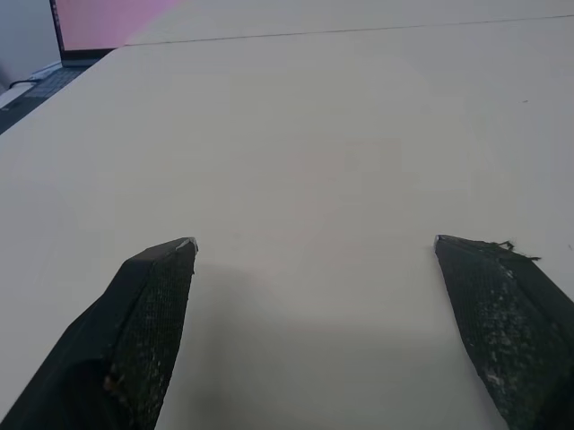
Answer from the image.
Give me the depth of the spot at pixel <352, 304>.
Answer: around 10.2cm
Is the spot at pixel <232, 368> less than 20cm away from where the picture was taken?
Answer: yes
What's the range from the camera to the spot at pixel <474, 387>?
Answer: around 8.3cm
By how much does the camera's distance to the spot at pixel <289, 36> exceed its distance to the spot at pixel <511, 334>?
Answer: around 19.7cm
The spot at pixel <325, 271> or the spot at pixel <128, 45>, farther from camera?
Answer: the spot at pixel <128, 45>
